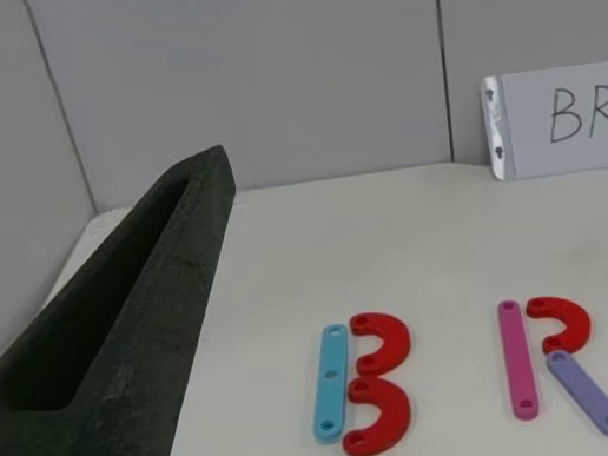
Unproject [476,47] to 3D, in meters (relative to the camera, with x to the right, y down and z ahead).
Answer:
(0.184, -0.193, 0.787)

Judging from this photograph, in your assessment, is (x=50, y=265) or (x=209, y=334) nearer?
(x=209, y=334)

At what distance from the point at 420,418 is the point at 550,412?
0.09m

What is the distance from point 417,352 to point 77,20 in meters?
0.48

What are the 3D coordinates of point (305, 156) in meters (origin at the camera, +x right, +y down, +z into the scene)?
(0.006, -0.080, 0.860)

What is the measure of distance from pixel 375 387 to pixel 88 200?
0.46 metres

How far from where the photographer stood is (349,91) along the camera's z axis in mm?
820

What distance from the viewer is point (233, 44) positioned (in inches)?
31.47

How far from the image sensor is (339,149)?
855 millimetres

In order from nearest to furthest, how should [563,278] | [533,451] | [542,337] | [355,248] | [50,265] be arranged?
[533,451] < [542,337] < [563,278] < [355,248] < [50,265]

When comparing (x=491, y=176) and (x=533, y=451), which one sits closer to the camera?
(x=533, y=451)

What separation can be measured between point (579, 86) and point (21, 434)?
2.619 ft

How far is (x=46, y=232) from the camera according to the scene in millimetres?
797

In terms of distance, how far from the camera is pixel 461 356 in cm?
56.3

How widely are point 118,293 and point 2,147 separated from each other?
2.226ft

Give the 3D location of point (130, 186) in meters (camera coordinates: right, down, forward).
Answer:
(-0.182, -0.046, 0.886)

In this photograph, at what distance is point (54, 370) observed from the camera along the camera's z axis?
89 mm

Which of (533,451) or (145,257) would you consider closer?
(145,257)

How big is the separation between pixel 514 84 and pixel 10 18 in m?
0.49

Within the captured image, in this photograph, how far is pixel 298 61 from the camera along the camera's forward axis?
80.6 centimetres

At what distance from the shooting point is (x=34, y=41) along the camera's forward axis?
79.8cm

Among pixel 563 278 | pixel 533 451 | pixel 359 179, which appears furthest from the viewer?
pixel 359 179

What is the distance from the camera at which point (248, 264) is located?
0.74 m
